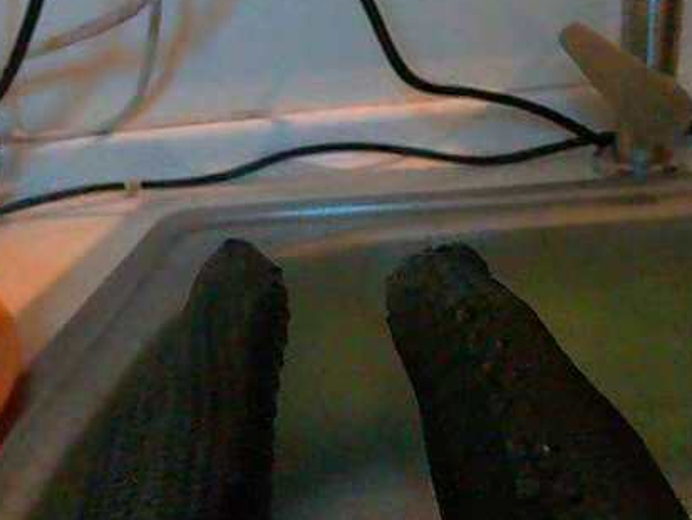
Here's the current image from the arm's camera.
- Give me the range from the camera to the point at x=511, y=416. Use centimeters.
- Around 6.7 cm
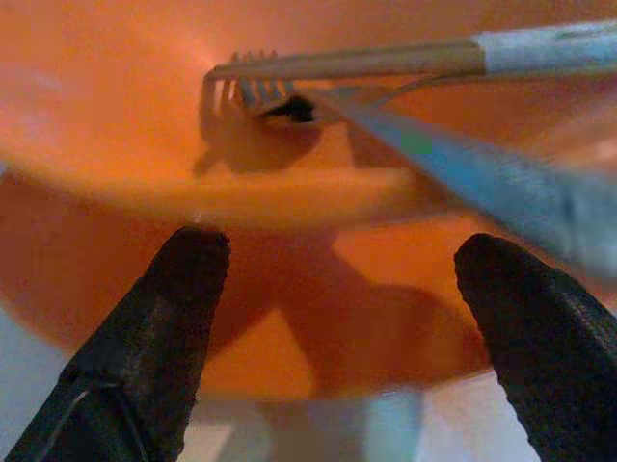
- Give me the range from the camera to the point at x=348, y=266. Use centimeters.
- Around 11.8 cm
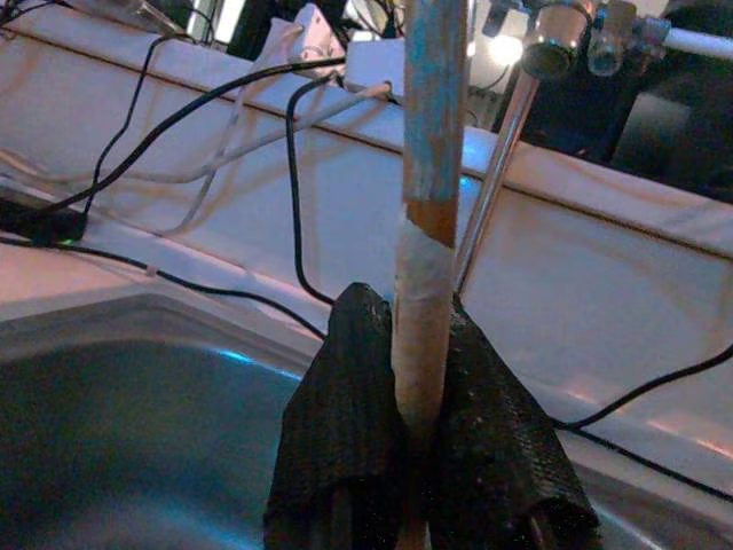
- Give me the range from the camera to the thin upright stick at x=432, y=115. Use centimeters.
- Around 5.6 cm
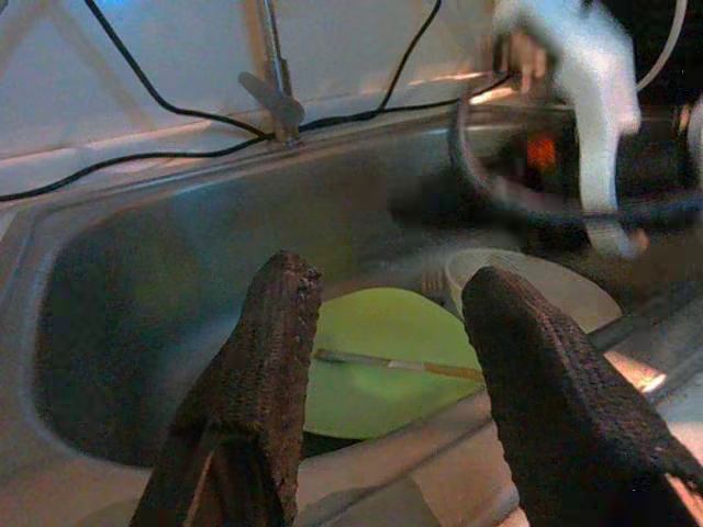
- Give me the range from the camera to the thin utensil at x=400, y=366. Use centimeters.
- Around 39.5 cm
